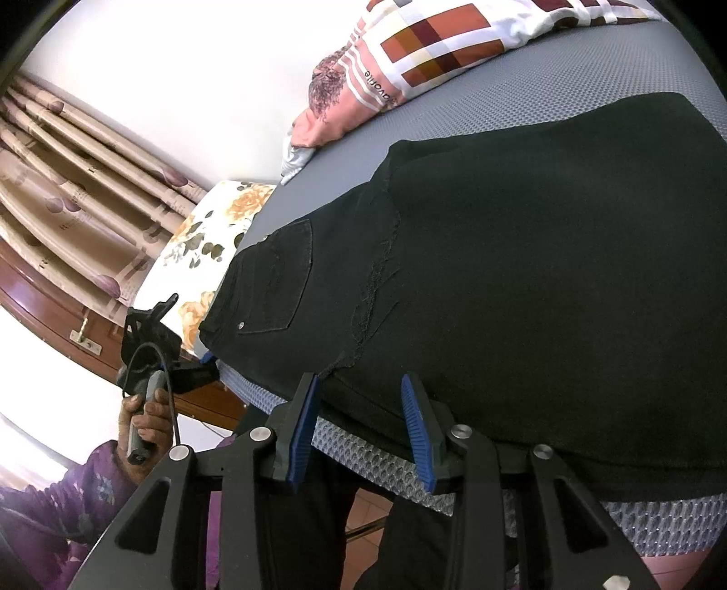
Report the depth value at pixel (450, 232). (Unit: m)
0.152 metres
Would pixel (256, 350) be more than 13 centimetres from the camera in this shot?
Yes
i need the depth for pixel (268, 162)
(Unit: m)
0.870 metres
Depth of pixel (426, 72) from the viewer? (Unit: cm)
30.6 centimetres
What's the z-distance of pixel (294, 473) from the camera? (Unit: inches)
2.6 inches
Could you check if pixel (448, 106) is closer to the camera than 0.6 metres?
Yes
